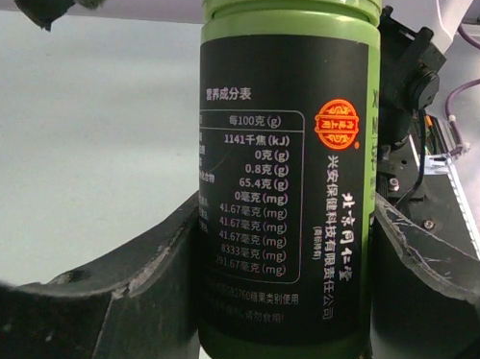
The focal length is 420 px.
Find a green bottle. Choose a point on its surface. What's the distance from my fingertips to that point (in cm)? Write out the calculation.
Where the fingertips would meet: at (290, 200), depth ≈ 14.9 cm
Green bottle: at (290, 36), depth ≈ 9.3 cm
Ahead = object depth − fingertip depth = 9.3 − 14.9 = -5.6 cm
Right of the fingertips ≈ 0.1 cm
Down from the fingertips ≈ -4.4 cm
Distance = √(ahead² + right² + down²) = √((-5.6)² + 0.1² + (-4.4)²) = 7.1 cm
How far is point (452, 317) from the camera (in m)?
0.06
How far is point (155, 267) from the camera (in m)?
0.08
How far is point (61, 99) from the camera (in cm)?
50.1
